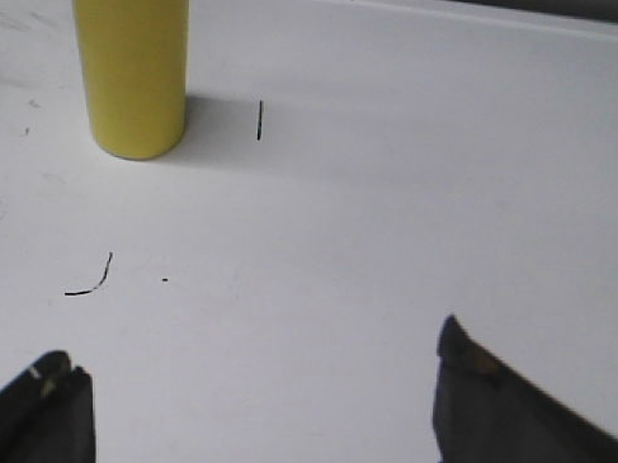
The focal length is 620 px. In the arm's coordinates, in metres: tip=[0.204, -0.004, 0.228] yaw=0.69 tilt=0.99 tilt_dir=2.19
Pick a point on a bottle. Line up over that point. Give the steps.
Bottle: pixel (131, 37)
Spot straight below the gripper: below the image
Gap right in the image ≈ -0.054 m
Gap up in the image ≈ 0.227 m
Image right, in the arm's axes = (cos(yaw), sin(yaw)) = (cos(0.69), sin(0.69)) = (0.771, 0.637)
Image up, in the arm's axes = (-sin(yaw), cos(yaw)) = (-0.637, 0.771)
Move = gap right × image right + gap up × image up = -0.054 × (0.771, 0.637) + 0.227 × (-0.637, 0.771) = (-0.186, 0.141) m
Target = tip + move = (0.204, -0.004) + (-0.186, 0.141) = (0.018, 0.137) m
Length of the move = √((-0.186)² + 0.141²) = 0.233 m
Lined up before moving (within 0.02 m)? 0.233 ≥ 0.02, so no
